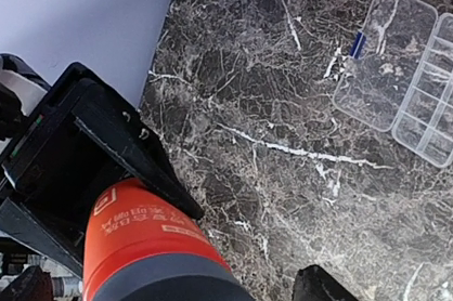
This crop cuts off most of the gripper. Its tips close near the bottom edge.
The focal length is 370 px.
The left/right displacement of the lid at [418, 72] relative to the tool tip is 23.2 cm right.
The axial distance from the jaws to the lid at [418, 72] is 21.9 cm.
